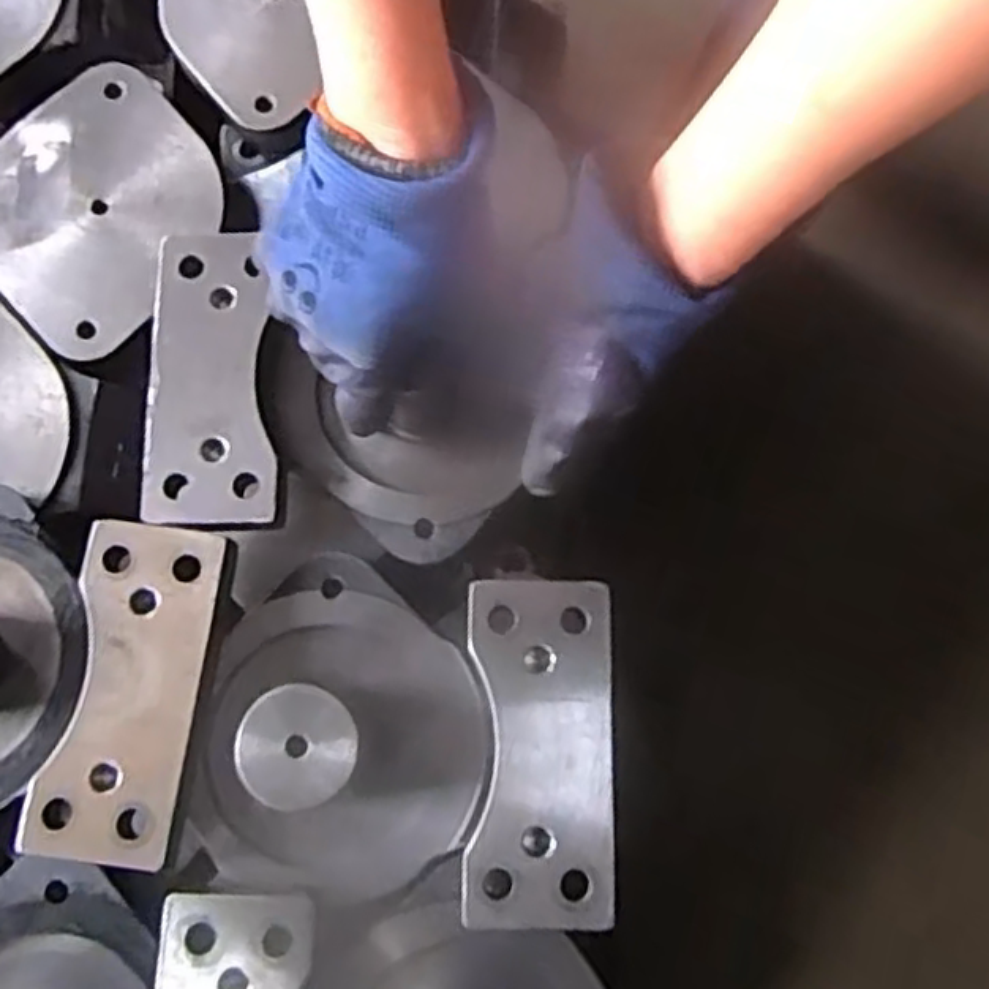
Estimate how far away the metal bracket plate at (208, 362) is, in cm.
45.6
